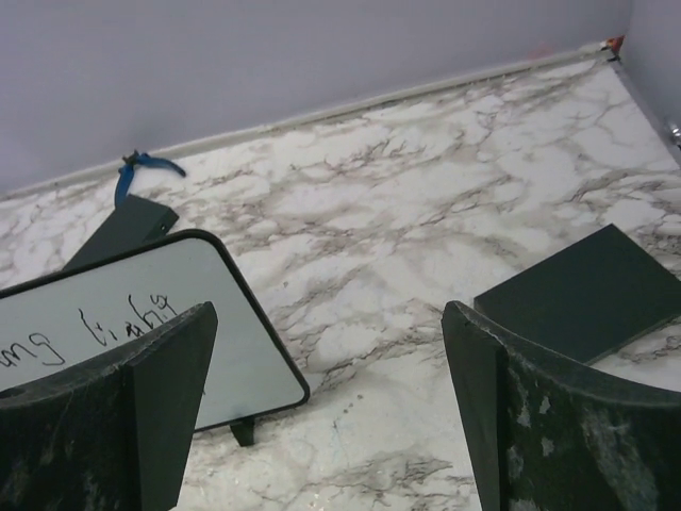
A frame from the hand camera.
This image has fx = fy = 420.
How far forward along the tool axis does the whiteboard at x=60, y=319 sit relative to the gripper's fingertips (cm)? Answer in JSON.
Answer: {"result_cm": 8.6}
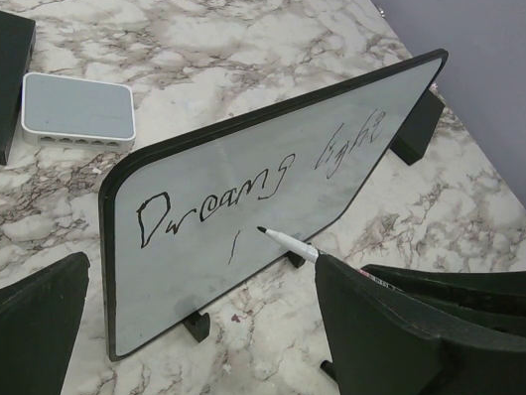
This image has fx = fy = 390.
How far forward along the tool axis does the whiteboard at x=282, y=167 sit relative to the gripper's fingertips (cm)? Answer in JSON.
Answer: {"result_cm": 9.9}
